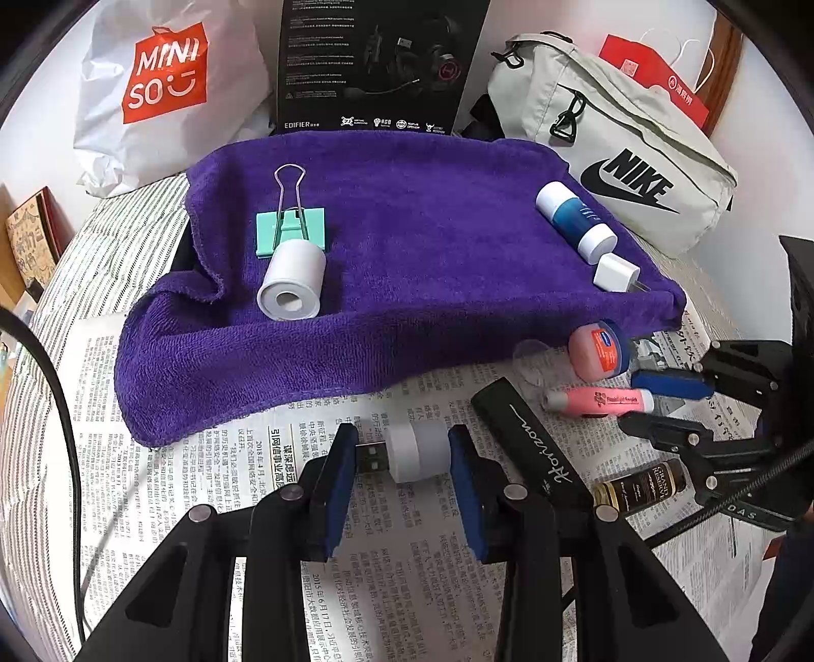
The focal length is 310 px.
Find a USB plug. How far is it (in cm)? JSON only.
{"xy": [407, 452], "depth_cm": 10.7}
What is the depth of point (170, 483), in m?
0.099
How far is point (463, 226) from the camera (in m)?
0.210
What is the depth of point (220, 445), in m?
0.114
